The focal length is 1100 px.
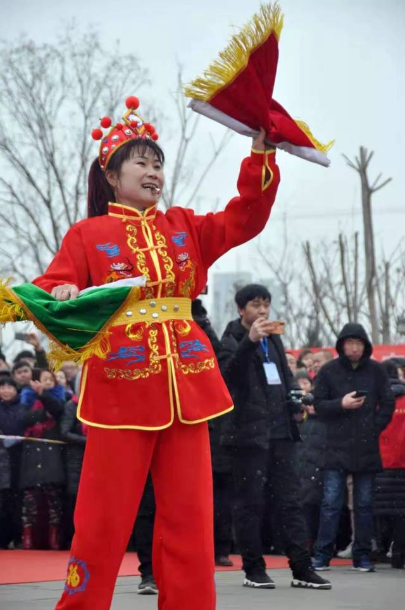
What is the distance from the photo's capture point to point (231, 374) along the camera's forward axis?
7.78m

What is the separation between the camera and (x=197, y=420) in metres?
4.23

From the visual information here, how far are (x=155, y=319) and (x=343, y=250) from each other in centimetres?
2821

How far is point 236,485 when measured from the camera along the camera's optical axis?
772 centimetres

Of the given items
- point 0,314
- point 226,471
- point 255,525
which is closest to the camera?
point 0,314

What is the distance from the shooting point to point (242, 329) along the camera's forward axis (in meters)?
8.14

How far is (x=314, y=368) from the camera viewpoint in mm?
13227

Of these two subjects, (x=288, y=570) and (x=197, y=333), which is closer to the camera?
(x=197, y=333)

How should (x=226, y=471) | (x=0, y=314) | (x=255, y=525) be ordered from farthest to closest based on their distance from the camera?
(x=226, y=471), (x=255, y=525), (x=0, y=314)

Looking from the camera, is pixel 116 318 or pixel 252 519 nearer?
pixel 116 318

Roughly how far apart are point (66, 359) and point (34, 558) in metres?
5.89

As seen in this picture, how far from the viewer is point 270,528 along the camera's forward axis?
33.5ft

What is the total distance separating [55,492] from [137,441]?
6844mm

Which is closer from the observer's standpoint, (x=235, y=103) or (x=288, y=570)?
(x=235, y=103)

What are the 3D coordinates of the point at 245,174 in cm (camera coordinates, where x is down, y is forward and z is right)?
(-52, 439, 17)

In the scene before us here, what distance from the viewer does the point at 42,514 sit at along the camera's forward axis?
427 inches

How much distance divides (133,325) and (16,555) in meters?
6.24

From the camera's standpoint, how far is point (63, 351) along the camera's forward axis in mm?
4180

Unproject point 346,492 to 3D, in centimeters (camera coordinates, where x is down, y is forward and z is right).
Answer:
(171, 1005, 131)

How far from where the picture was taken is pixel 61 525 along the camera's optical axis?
1069cm

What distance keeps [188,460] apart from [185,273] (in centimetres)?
76

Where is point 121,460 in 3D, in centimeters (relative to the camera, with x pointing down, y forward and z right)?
(59, 416, -30)

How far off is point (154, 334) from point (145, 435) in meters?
0.40
